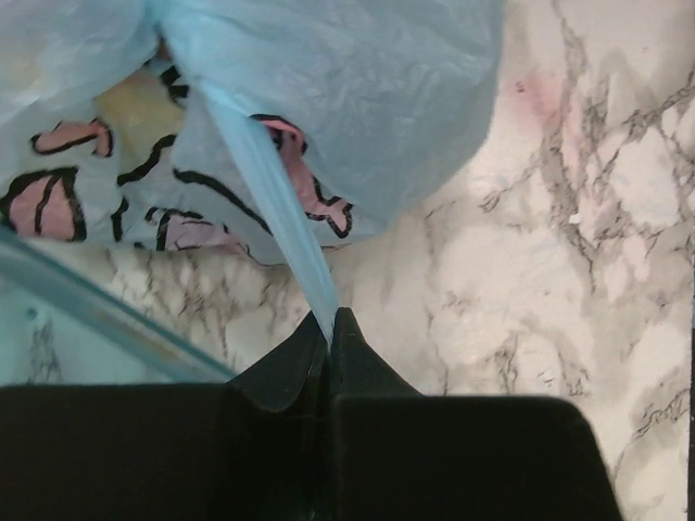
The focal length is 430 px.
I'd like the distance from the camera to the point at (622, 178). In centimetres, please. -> roughly 24.8 centimetres
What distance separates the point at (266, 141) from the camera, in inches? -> roughly 4.9 inches
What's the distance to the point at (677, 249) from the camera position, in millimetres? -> roughly 249 millimetres
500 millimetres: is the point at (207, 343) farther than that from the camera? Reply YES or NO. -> NO
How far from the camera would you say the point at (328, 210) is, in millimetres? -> roughly 160 millimetres
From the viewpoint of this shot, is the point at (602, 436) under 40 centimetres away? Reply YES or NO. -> YES
